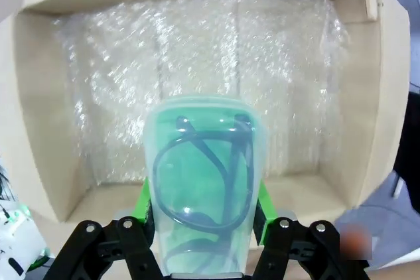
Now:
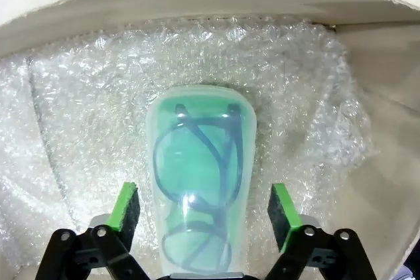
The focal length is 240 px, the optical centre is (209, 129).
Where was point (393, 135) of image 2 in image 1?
[359, 37]
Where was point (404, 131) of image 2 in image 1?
[363, 33]
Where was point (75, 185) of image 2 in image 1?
[176, 86]
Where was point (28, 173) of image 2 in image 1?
[134, 83]
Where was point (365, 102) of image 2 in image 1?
[345, 28]
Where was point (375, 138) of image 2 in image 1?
[352, 43]
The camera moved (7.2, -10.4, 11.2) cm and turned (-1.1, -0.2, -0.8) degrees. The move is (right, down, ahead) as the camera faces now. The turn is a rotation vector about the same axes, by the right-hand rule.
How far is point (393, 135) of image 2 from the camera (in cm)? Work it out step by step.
Same point in image 1: (359, 37)
Lens distortion: too large to triangulate
Depth ≈ 9.4 cm
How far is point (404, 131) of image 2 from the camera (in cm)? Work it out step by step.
Same point in image 1: (363, 33)
Lens distortion: too large to triangulate
Depth ≈ 8.6 cm
